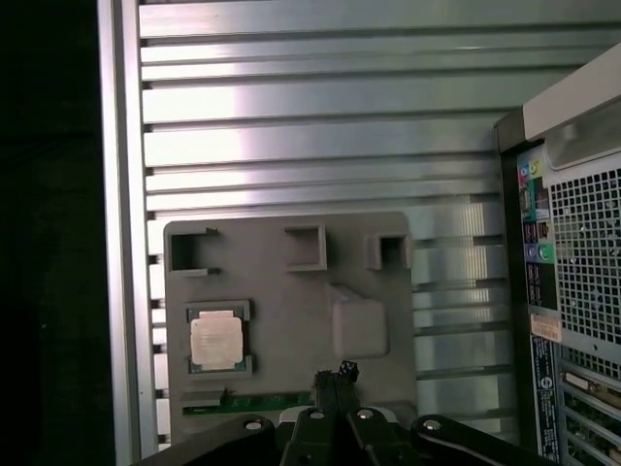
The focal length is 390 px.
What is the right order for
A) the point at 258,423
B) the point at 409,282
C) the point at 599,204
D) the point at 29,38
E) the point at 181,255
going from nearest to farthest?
the point at 258,423 → the point at 599,204 → the point at 181,255 → the point at 409,282 → the point at 29,38

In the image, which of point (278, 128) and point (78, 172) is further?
point (78, 172)

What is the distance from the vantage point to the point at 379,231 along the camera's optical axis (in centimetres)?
34.6

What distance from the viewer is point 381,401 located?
341 millimetres

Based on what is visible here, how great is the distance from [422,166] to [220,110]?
0.192m

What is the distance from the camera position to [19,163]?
1.174m

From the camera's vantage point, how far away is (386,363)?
0.342m

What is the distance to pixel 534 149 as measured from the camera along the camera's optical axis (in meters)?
0.314

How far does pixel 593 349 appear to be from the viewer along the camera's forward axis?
263mm

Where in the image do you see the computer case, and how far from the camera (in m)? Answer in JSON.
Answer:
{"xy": [582, 243], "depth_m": 0.270}

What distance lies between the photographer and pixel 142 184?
0.346 m

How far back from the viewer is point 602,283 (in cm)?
25.2

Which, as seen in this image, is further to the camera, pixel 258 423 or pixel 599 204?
pixel 599 204

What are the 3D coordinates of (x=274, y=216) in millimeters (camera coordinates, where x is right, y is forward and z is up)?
(-31, 344, 20)

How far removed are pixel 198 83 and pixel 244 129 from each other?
2.39 inches

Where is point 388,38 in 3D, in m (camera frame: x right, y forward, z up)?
(0.074, 0.357, 0.187)

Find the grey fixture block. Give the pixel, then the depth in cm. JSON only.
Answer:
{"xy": [292, 301], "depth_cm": 34.0}

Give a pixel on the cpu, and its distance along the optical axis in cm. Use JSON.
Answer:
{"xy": [215, 340], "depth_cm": 32.2}

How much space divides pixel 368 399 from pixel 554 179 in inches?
9.35

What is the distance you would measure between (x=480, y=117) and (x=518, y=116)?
2.04 inches
